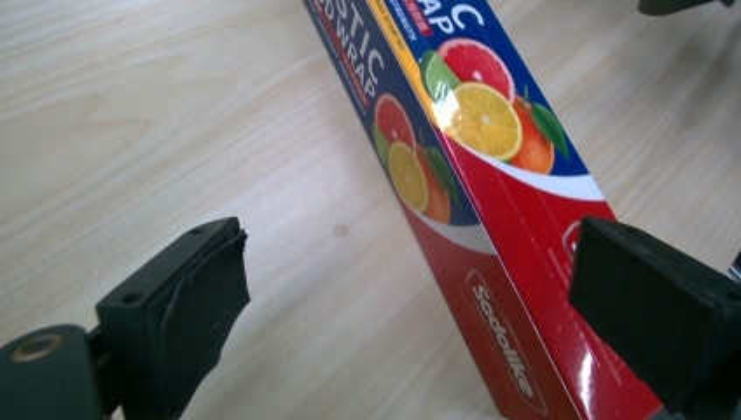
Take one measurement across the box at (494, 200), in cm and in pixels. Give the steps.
True span ≈ 7.0 cm
Edge pixels: (418, 237), (580, 159)
Span in the image = √((580 − 418)² + (237 − 159)²) = 180 px
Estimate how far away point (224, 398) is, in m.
0.135
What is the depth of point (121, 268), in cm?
14.0
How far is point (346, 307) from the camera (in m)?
0.156
